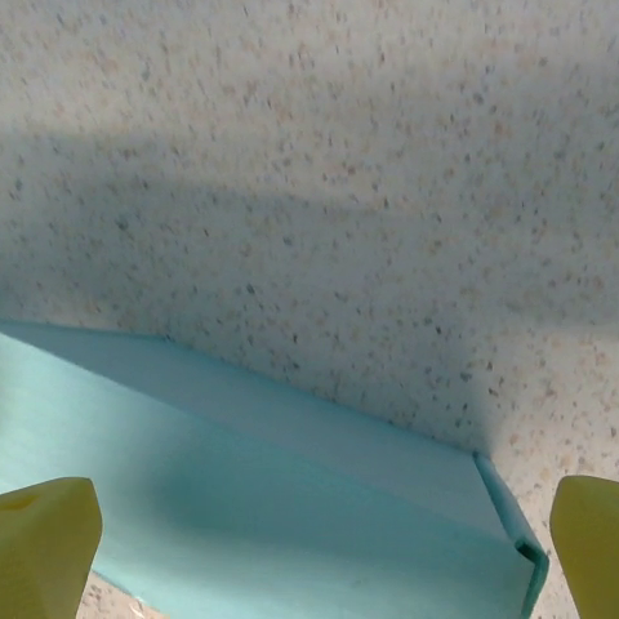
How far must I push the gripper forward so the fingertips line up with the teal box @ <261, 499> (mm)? 13mm.
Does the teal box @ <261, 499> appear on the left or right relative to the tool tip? Left.
